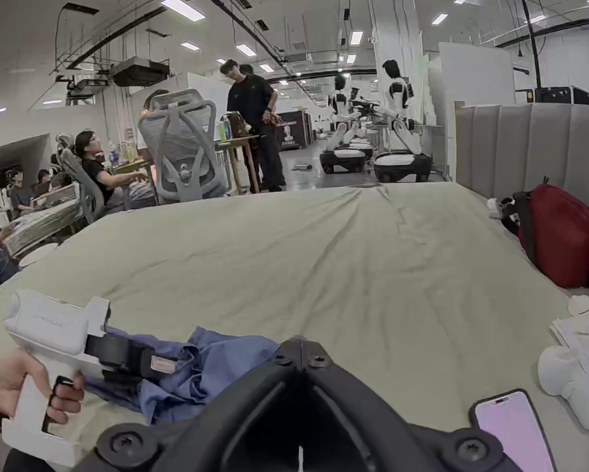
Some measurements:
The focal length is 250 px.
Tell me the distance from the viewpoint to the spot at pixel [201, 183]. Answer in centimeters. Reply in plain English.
Measured from the camera, the spot at pixel [201, 183] is 152.2 centimetres away.
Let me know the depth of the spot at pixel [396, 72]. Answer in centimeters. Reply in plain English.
From the look of it, the spot at pixel [396, 72] is 236.5 centimetres from the camera.
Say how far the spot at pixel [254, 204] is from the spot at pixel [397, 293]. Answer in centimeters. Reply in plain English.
Measured point to point, the spot at pixel [254, 204] and the spot at pixel [397, 293] are 72.2 centimetres apart.
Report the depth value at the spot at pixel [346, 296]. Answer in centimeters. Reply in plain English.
From the lens, the spot at pixel [346, 296] is about 40.4 centimetres away.
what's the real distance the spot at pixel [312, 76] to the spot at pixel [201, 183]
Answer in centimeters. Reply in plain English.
The spot at pixel [312, 76] and the spot at pixel [201, 183] are 667.2 centimetres apart.
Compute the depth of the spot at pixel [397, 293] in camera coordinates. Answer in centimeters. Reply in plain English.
The distance between the lens and the spot at pixel [397, 293] is 38.9 centimetres.
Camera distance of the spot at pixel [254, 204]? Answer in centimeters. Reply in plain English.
Measured from the camera, the spot at pixel [254, 204] is 99.0 centimetres away.
